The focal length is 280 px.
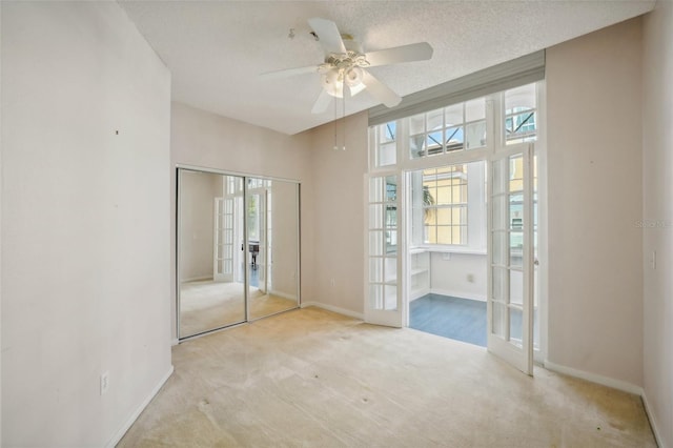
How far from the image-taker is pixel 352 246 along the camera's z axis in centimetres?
405

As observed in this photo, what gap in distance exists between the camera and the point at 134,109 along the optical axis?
191 centimetres

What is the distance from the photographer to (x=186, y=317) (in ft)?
10.7

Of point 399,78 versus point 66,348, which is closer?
point 66,348

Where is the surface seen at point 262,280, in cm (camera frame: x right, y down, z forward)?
(-109, 82, 413)

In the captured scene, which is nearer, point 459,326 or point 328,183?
point 459,326

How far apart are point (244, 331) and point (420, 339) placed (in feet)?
6.87

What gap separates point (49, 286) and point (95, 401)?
29.0 inches

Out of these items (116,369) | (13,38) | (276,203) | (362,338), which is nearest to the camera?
(13,38)

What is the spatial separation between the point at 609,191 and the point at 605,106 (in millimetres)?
683

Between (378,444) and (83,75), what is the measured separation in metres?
2.60

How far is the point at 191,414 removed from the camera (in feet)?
6.37

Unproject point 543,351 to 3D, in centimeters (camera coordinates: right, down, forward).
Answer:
(188, 117, 257)

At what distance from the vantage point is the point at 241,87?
9.14 feet

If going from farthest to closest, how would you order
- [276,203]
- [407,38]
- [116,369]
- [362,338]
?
[276,203]
[362,338]
[407,38]
[116,369]

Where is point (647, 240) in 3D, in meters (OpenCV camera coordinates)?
(2.22, 0.12, 2.01)

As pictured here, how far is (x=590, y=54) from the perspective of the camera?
7.59 ft

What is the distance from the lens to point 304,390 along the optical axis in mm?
2225

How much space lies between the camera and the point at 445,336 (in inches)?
132

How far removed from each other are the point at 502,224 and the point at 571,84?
1.30 metres

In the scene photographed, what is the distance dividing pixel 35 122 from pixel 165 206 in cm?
126

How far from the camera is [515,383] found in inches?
90.4

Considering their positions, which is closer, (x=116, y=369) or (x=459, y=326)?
(x=116, y=369)
